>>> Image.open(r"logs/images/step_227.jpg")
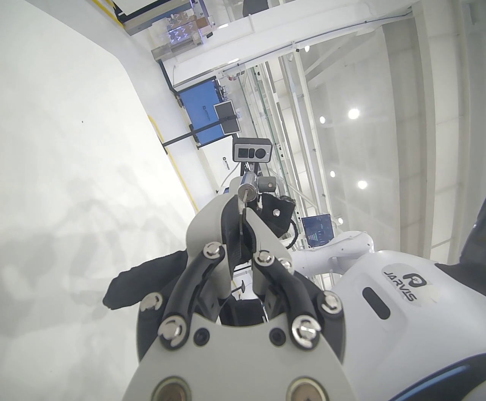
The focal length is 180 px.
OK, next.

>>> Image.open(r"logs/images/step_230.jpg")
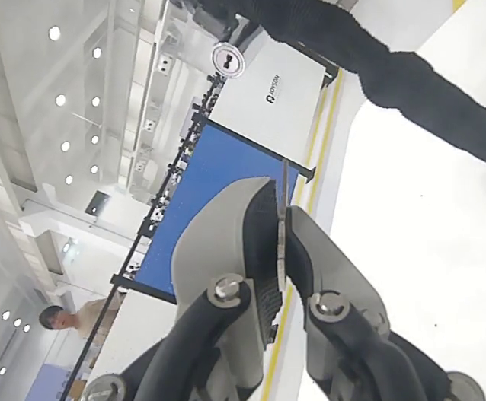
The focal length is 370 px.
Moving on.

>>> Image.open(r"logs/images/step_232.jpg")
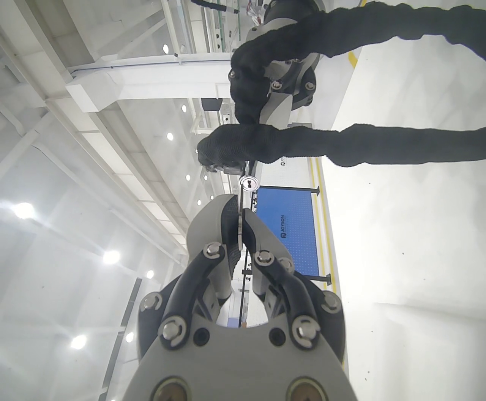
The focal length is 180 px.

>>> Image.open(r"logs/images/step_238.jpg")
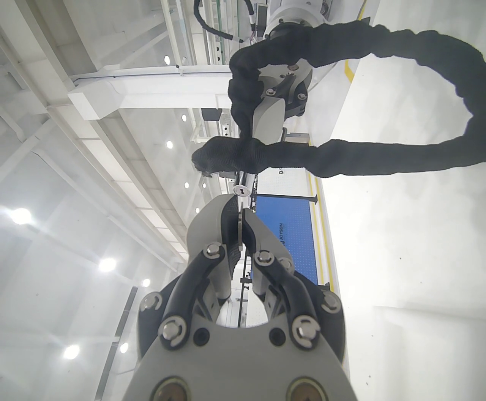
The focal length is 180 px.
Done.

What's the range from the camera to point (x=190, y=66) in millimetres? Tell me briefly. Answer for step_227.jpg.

Looks like 3751 millimetres.

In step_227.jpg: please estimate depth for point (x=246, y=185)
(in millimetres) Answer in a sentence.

The depth is 166 millimetres.

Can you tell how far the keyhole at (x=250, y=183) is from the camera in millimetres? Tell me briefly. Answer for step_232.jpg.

Around 151 millimetres.

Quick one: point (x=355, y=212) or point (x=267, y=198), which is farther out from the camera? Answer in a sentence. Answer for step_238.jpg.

Point (x=267, y=198) is further.

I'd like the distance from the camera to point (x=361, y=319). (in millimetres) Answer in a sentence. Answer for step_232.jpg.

It's 373 millimetres away.

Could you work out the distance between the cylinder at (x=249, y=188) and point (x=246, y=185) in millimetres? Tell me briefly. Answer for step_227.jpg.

Roughly 4 millimetres.

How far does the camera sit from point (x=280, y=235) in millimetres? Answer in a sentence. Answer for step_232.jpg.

I'd estimate 2755 millimetres.

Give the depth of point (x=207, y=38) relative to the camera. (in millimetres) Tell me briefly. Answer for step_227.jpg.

3596 millimetres from the camera.

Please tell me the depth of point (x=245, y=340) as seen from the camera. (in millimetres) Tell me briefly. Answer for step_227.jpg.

Maybe 58 millimetres.

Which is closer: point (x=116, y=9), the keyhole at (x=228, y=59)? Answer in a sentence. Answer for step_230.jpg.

The keyhole at (x=228, y=59) is the nearer one.

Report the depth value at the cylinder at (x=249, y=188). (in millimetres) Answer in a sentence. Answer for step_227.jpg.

It's about 165 millimetres away.

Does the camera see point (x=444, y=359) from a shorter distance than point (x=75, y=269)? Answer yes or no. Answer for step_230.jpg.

yes

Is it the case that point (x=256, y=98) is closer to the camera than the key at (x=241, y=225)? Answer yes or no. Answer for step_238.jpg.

no

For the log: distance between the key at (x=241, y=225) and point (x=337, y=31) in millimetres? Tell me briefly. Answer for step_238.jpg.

About 144 millimetres, straight-line.

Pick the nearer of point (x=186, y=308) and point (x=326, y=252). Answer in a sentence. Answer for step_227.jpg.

It looks like point (x=186, y=308) is nearer.

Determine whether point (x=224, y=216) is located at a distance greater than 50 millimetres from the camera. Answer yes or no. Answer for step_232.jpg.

yes

